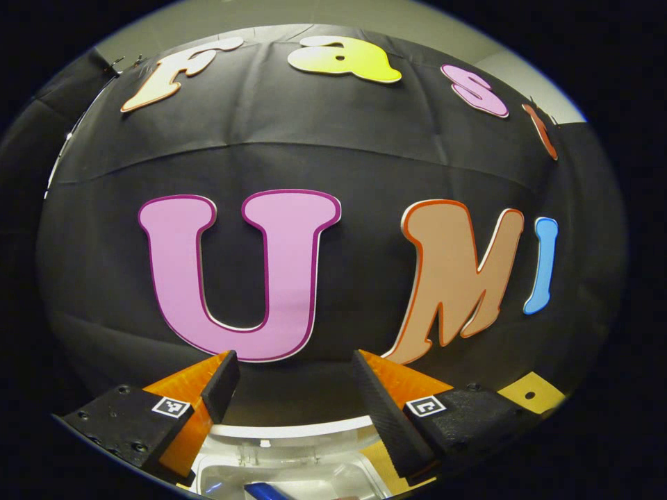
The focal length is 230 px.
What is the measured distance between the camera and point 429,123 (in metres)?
0.298

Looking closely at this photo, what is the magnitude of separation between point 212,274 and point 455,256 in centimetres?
34.2

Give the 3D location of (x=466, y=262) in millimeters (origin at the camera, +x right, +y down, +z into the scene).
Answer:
(203, 20, 288)

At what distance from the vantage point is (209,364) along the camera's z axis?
108mm

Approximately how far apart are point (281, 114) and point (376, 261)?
0.915 feet

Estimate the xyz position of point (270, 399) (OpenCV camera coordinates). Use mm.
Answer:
(-101, 314, 302)

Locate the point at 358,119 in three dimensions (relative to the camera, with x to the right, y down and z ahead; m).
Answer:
(0.047, -0.224, 0.280)

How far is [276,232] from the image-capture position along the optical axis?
26.4 centimetres

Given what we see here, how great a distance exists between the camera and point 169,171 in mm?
243

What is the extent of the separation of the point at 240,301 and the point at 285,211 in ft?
0.503

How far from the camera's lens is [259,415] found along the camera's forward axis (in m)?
0.303

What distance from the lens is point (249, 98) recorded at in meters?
0.255

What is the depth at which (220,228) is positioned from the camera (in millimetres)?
262

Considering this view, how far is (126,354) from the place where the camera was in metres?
0.234

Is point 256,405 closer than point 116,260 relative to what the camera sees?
No

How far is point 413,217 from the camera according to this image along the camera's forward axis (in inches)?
9.14

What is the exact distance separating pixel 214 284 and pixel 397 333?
0.931ft

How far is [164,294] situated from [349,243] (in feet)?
0.962

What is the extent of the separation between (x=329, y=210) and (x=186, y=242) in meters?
0.203

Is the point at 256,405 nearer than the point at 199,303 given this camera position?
No
